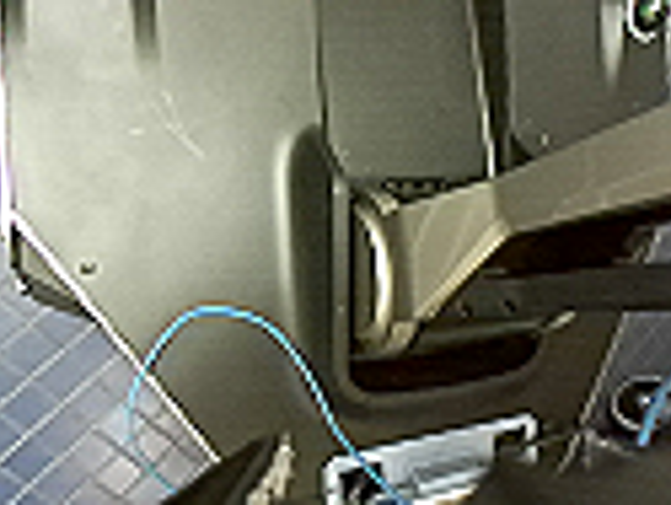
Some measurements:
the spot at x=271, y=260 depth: 375 millimetres
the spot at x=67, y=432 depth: 635 millimetres
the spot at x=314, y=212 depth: 365 millimetres
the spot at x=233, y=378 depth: 367 millimetres
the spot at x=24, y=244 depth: 329 millimetres
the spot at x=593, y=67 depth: 487 millimetres
